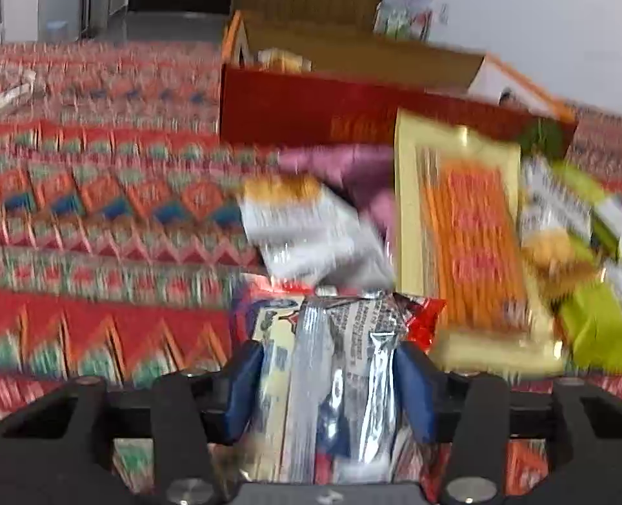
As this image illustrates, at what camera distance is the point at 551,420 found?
0.09 metres

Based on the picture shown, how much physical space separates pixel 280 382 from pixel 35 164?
28.8 centimetres

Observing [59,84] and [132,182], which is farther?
[59,84]

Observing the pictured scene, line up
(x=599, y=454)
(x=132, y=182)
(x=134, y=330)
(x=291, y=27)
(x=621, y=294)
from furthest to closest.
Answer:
(x=291, y=27)
(x=132, y=182)
(x=621, y=294)
(x=134, y=330)
(x=599, y=454)

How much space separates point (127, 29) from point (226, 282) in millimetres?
4018

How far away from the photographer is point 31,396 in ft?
0.57

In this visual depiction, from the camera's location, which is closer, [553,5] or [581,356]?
[581,356]

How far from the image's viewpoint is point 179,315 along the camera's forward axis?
0.23m

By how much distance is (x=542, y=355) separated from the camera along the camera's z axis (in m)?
0.23

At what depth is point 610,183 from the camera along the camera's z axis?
1.535 feet

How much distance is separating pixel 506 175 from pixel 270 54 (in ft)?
1.07

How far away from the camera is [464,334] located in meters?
0.23

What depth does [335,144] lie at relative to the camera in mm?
388

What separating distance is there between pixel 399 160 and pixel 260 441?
0.22 meters

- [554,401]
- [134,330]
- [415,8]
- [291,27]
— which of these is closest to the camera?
[554,401]

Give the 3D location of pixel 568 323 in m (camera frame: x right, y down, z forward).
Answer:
(0.149, 0.043, 0.251)

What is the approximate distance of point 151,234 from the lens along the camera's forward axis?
0.28m

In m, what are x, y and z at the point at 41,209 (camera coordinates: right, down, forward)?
(-0.173, -0.026, 0.275)

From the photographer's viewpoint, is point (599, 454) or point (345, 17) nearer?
point (599, 454)

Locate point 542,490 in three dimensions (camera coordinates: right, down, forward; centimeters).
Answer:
(3.2, 3.4, 5.6)

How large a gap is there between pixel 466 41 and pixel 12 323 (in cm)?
179.2

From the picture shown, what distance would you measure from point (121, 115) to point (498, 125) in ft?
1.10

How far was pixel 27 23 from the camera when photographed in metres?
2.14
